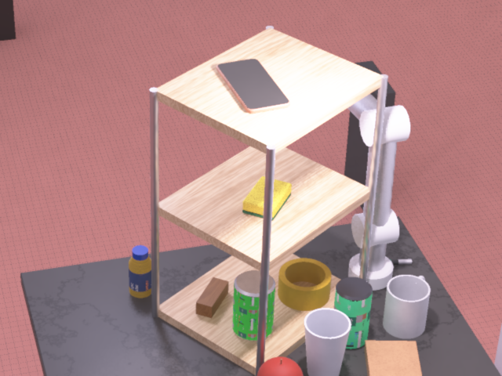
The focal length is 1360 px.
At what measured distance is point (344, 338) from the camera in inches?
91.96

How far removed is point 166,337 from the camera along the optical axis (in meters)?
2.476

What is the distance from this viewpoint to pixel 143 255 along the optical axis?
251.9cm

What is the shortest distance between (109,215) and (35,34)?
3.713 ft

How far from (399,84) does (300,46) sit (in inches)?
90.19

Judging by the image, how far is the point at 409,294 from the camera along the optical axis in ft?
8.302

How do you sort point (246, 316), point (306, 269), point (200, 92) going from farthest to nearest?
point (306, 269)
point (246, 316)
point (200, 92)

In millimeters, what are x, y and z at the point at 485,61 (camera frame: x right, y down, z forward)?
(824, -446, 4785)

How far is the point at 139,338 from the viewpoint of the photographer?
2.469 m

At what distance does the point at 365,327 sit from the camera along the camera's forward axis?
244.5 cm

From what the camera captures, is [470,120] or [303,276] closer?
[303,276]

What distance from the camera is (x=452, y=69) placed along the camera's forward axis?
4732 millimetres

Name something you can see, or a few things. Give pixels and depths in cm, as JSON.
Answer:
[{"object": "block", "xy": [212, 298], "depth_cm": 250.1}, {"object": "bottle", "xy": [140, 272], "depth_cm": 253.0}]

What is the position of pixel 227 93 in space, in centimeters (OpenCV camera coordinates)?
(-3.8, -15.6, 224.5)

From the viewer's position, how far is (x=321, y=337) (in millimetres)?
2319

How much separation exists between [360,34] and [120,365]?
272.6 cm

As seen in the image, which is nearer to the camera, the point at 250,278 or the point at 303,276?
the point at 250,278

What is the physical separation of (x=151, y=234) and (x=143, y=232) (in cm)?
148.9
